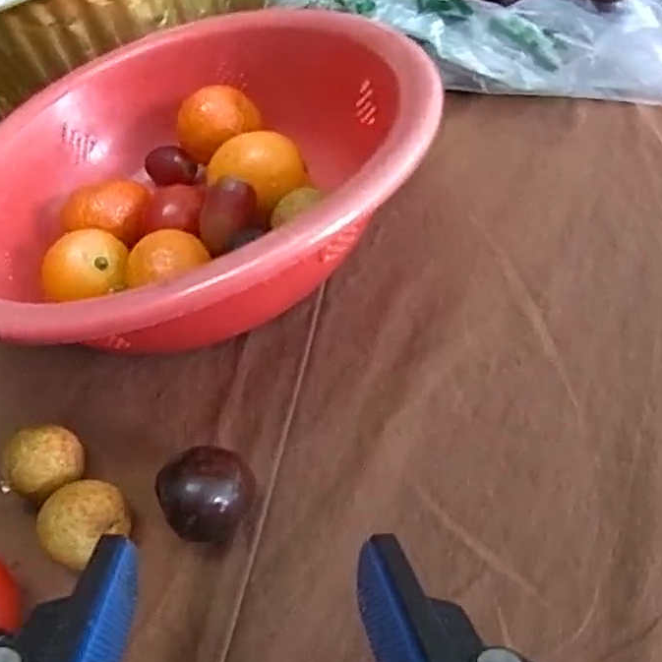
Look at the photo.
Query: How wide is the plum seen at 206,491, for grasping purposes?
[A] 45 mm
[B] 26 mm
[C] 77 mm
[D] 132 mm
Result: B
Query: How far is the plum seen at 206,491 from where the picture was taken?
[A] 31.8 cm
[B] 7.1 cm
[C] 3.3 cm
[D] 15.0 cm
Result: D
